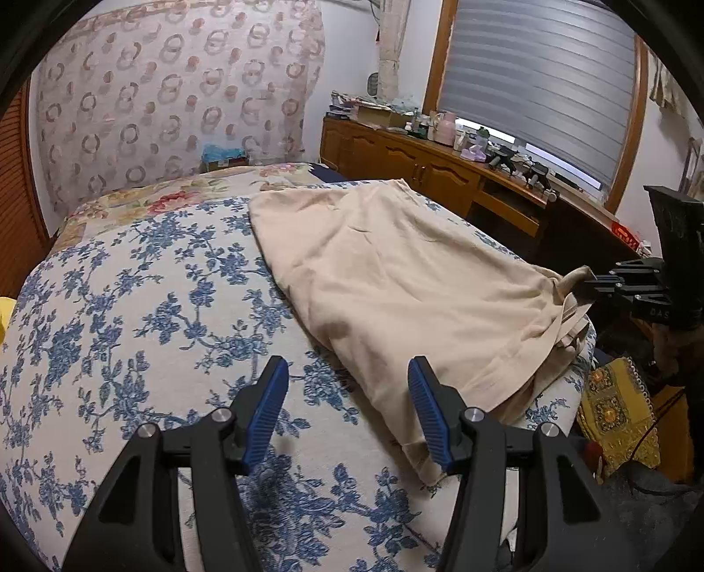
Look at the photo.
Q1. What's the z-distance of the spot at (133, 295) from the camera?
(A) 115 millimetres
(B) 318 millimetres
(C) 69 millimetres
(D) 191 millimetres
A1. D

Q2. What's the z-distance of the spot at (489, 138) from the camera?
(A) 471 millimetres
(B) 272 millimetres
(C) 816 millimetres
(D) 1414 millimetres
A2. D

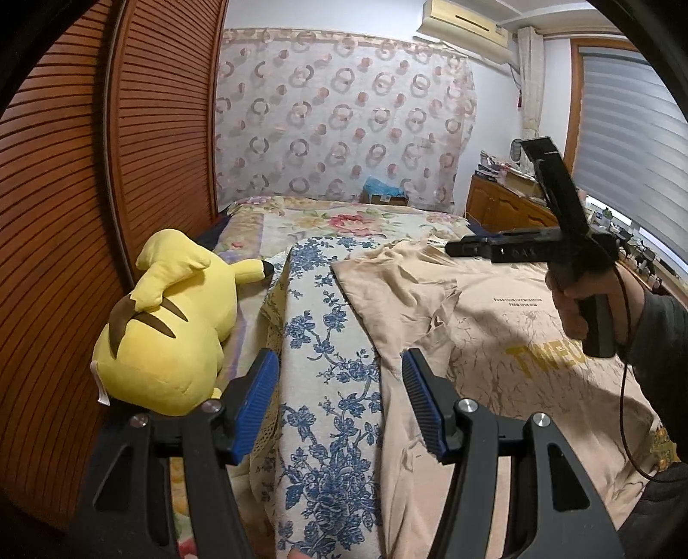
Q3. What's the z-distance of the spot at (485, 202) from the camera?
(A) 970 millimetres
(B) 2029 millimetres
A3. B

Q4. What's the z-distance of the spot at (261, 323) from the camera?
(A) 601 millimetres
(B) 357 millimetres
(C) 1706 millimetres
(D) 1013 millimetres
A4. A

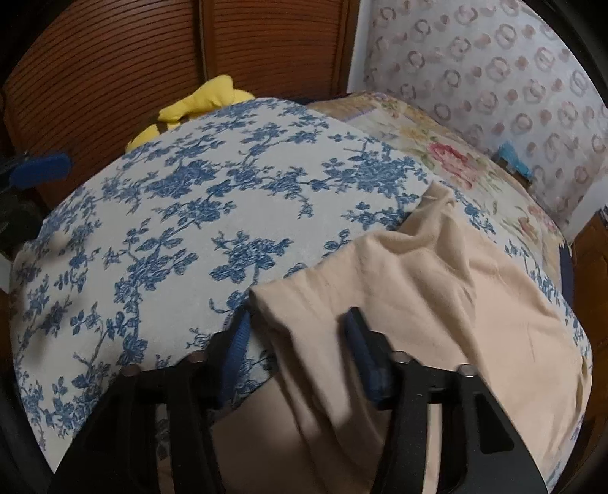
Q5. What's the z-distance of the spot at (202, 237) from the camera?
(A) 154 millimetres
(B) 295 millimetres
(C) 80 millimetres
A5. A

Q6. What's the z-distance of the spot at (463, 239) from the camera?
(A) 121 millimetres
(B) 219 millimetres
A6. A

